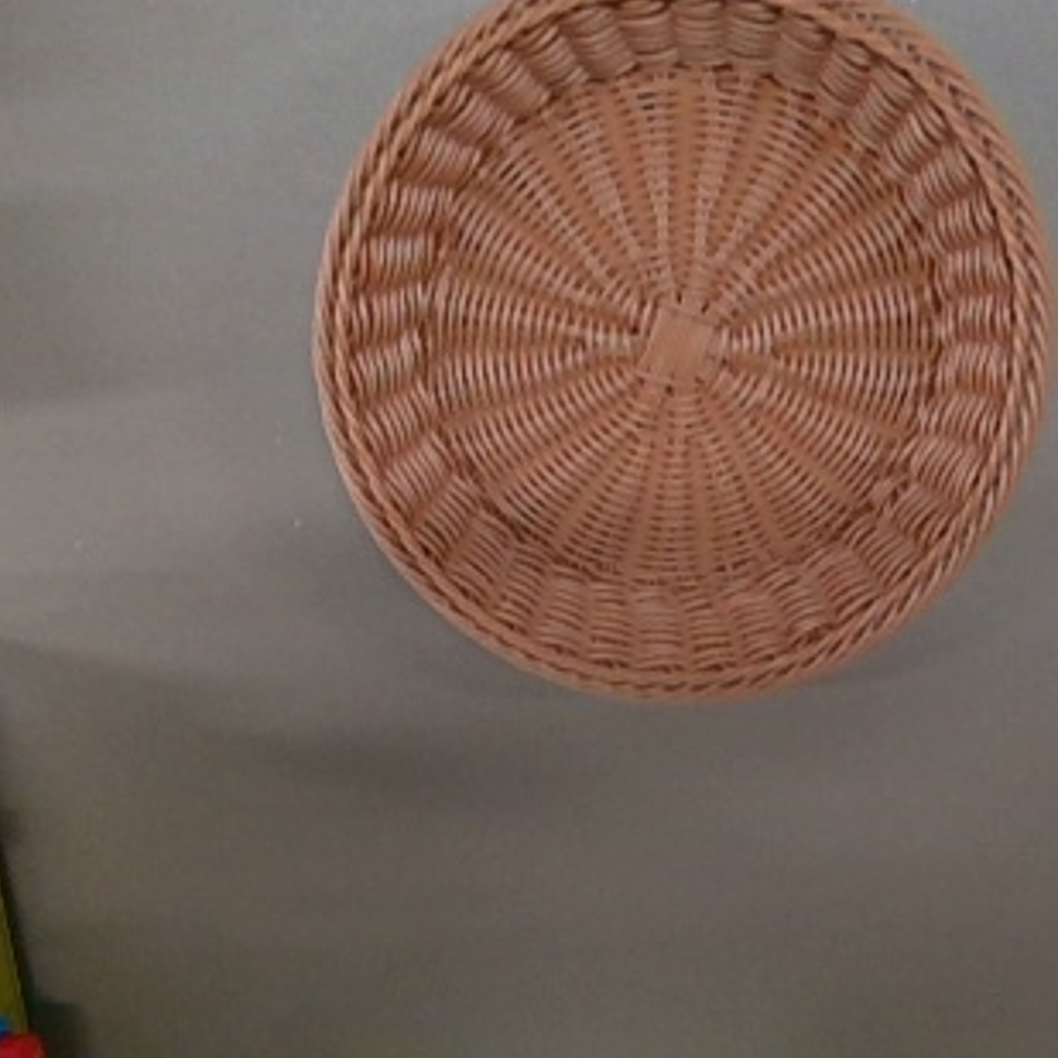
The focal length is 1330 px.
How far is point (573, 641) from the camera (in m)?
0.58
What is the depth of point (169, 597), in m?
0.63
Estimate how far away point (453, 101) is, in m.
0.51
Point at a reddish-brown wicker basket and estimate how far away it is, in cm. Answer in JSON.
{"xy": [683, 309], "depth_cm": 56.4}
